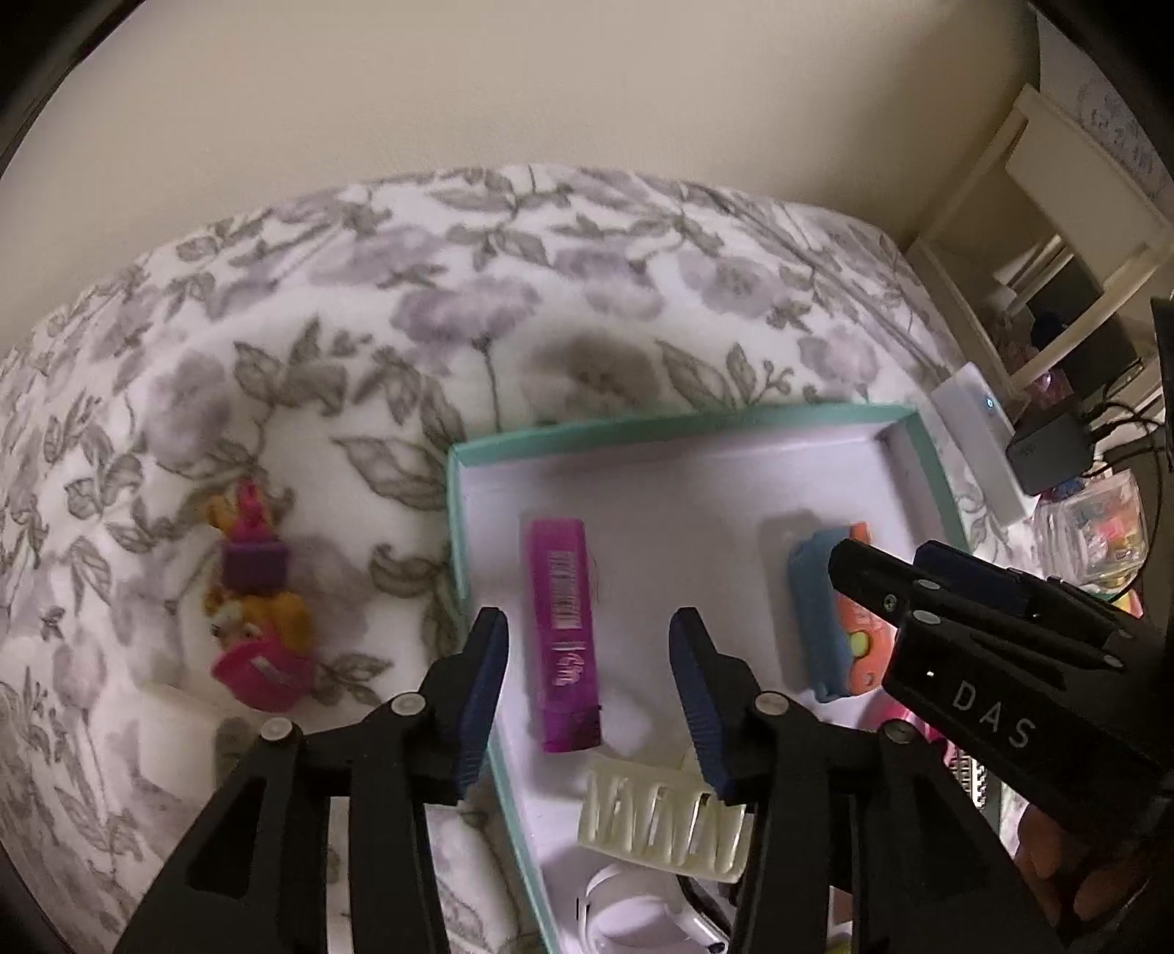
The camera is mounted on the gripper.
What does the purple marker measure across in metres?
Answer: 0.020 m.
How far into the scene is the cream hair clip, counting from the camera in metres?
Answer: 0.098 m.
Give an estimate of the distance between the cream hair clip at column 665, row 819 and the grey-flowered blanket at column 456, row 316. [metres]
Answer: 0.214 m.
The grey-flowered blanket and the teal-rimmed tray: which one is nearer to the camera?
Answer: The teal-rimmed tray.
